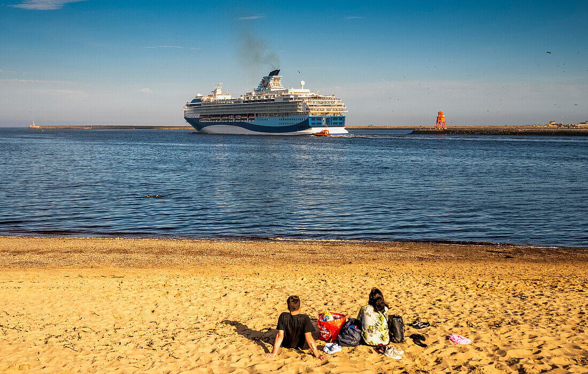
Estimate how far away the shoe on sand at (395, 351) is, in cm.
710.2
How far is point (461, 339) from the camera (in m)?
7.443
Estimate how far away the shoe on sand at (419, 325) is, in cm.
808.6
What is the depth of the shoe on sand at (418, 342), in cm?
753.5
